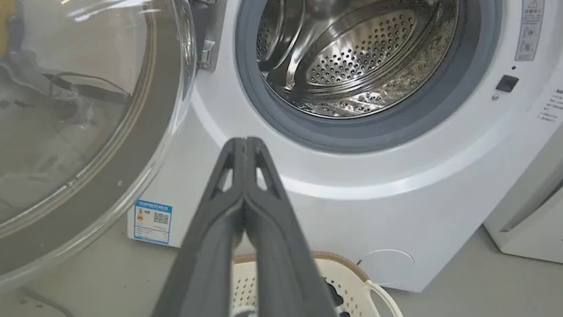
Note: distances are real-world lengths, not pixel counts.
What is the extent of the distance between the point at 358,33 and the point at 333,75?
0.12 metres

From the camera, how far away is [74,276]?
0.59 meters

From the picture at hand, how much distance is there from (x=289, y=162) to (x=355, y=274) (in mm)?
213

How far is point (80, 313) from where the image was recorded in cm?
55.0

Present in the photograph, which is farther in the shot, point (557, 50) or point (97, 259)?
point (97, 259)

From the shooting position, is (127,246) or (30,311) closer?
(30,311)

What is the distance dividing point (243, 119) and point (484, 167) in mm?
372

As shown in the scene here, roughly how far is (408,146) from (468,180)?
0.11m

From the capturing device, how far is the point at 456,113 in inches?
19.68

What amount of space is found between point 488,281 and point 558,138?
37.0 centimetres

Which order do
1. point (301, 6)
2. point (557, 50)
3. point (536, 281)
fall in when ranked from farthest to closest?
point (536, 281)
point (301, 6)
point (557, 50)

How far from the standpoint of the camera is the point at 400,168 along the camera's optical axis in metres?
0.56

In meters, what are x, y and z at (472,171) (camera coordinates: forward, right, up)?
(0.537, 0.289, -0.019)

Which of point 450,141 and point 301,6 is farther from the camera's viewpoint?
point 301,6

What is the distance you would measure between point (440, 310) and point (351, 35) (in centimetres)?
63.6

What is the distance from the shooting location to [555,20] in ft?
1.35

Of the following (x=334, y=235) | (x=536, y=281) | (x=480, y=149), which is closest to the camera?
(x=480, y=149)

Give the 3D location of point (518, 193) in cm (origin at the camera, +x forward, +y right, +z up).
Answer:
(89.3, 59.6, -8.7)

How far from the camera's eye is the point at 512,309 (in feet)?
2.64

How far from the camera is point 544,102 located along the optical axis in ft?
1.53

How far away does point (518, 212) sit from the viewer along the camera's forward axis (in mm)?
900

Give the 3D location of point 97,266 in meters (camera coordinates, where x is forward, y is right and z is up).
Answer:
(0.618, -0.348, -0.205)

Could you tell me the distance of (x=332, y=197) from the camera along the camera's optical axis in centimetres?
57.0
